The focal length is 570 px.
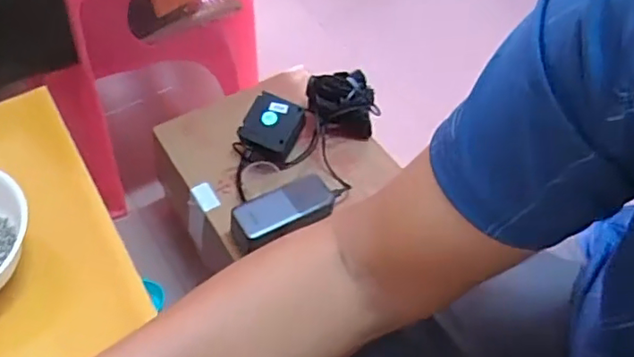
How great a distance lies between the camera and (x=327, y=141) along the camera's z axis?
2.764ft

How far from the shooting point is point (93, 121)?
85.1 centimetres

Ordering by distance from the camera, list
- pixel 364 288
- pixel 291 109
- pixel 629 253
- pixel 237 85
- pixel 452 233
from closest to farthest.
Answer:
pixel 629 253 < pixel 452 233 < pixel 364 288 < pixel 291 109 < pixel 237 85

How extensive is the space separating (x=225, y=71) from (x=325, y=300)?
26.24 inches

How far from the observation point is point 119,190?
3.144ft

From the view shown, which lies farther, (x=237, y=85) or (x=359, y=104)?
(x=237, y=85)

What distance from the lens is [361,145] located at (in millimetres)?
846

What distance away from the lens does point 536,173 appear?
27.1 cm

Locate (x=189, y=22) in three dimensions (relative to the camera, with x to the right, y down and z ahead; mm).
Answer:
(-194, -235, 835)

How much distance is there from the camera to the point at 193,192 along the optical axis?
778mm

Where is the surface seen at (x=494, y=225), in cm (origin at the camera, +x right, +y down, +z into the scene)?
(8.5, 2.2, 29.0)

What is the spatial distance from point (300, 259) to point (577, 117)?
0.169 metres

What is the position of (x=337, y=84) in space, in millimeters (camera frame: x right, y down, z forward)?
(28, -138, 838)

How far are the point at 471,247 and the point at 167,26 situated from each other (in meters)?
0.637

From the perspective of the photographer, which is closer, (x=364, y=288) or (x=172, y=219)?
(x=364, y=288)

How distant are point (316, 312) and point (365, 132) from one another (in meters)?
0.543

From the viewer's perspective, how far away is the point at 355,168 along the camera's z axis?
82.0 cm

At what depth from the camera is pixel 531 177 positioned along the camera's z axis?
0.895 ft

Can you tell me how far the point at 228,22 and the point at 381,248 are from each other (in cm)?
64.3

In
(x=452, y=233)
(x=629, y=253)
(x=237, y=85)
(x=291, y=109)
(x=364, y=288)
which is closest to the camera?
(x=629, y=253)

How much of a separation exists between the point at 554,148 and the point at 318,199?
0.483 meters

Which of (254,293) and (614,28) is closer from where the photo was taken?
(614,28)

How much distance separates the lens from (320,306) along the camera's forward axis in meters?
0.341
